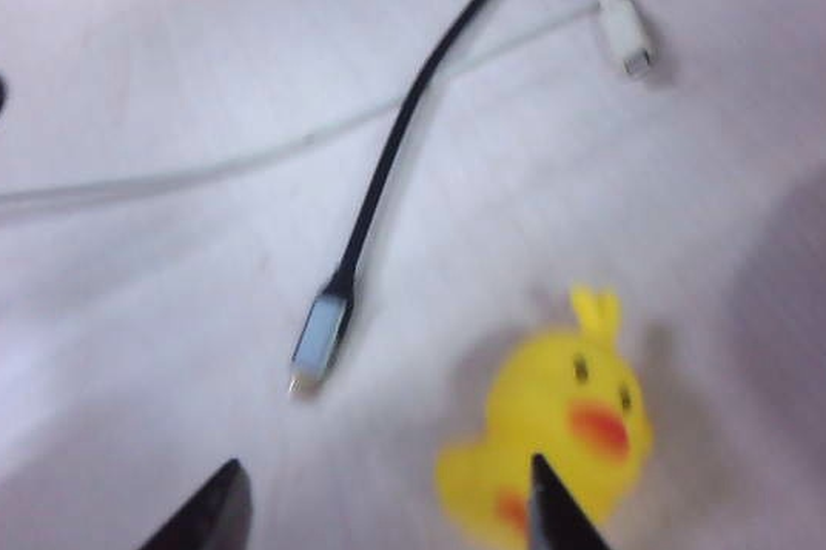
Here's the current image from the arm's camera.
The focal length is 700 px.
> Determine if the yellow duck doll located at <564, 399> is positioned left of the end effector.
No.
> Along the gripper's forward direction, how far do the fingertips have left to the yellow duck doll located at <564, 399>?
41mm or so.
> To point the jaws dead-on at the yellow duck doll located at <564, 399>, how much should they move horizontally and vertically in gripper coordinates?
It's 30mm to the right and 32mm down.
